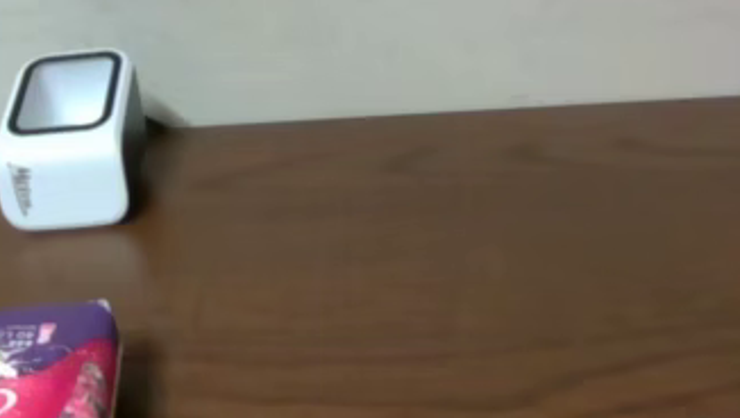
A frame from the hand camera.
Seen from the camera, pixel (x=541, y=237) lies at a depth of 44.3 cm.
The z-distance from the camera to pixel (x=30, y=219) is 46.2 cm.
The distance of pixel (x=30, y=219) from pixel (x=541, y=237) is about 32.2 cm.
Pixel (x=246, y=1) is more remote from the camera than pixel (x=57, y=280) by 13.2 cm.
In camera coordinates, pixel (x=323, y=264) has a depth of 42.8 cm.
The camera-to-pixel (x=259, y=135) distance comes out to 59.1 cm.
